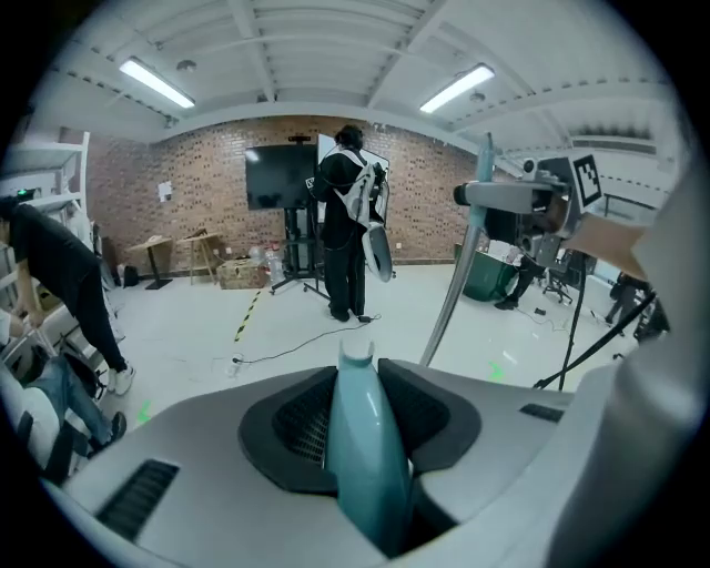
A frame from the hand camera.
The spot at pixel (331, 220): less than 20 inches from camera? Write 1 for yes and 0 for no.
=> 0
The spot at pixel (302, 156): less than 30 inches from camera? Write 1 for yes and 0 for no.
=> 0
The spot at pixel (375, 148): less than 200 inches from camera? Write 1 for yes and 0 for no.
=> 1
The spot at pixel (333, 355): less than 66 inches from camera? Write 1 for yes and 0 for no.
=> 1
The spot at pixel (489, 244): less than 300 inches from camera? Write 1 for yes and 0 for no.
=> 1
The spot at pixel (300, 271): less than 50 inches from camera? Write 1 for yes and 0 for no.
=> 0
